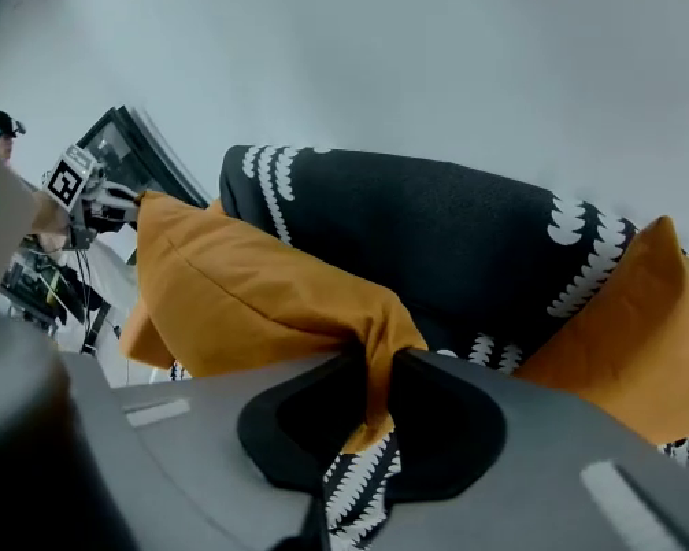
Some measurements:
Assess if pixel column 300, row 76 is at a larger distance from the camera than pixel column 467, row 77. Yes.
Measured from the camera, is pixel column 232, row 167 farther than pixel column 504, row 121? Yes.
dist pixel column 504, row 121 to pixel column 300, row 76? 11.3 inches.
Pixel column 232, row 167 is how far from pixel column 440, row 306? 23.3 inches.
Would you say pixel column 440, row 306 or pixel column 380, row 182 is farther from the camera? Pixel column 440, row 306.
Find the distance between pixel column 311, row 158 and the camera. 13.0 inches.
